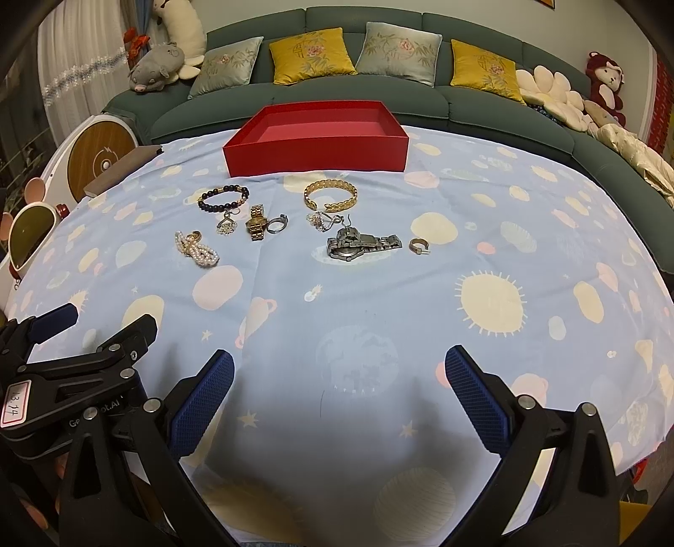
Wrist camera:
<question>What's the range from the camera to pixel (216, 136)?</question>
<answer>I'd say 46.8 centimetres.</answer>
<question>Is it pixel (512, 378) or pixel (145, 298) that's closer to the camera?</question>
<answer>Pixel (512, 378) is nearer the lens.</answer>
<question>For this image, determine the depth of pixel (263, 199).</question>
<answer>About 28.4 centimetres.</answer>
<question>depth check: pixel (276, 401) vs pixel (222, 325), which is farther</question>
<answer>Pixel (222, 325) is further away.</answer>
